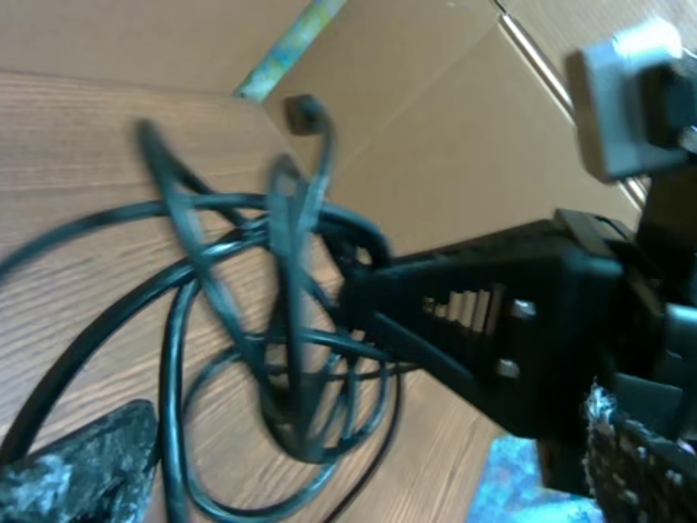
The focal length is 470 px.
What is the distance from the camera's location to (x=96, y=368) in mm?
447

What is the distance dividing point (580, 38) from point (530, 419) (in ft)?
2.307

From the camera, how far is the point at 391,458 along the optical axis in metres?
0.640

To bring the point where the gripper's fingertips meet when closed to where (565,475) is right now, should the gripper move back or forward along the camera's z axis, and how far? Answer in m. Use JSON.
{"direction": "forward", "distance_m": 0.036}

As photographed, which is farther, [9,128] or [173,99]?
[173,99]

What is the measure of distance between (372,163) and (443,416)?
18.26 inches

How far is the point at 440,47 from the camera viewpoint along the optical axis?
0.767 m

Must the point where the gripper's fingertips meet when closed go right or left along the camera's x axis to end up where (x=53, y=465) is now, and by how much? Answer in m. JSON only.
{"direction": "left", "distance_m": 0.047}

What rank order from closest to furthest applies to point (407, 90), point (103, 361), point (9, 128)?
point (103, 361), point (9, 128), point (407, 90)

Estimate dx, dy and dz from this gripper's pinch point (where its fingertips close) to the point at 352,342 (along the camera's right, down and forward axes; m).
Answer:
(-0.004, -0.006, 0.071)

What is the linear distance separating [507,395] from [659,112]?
0.304 feet

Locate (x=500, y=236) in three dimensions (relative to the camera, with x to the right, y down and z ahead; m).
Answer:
(0.055, -0.009, 0.166)

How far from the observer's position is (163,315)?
0.524 meters

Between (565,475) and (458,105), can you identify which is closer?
(565,475)

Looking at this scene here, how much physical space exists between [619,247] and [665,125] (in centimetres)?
4.3

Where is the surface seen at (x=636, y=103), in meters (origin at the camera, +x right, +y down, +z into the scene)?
(0.078, -0.043, 0.122)

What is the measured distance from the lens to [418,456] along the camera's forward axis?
26.76 inches

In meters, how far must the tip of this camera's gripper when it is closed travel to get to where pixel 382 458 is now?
0.575

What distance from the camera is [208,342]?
546 millimetres

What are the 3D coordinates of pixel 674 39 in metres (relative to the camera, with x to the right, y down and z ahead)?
(0.086, -0.059, 0.118)

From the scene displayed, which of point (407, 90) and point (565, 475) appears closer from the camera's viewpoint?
point (565, 475)

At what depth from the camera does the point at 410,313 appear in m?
0.160

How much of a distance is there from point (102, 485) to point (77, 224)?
0.483m

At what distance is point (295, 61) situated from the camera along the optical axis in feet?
2.970

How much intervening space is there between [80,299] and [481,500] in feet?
2.733

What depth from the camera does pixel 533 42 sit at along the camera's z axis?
0.697m

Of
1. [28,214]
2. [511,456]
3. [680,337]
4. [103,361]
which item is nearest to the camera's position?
[680,337]
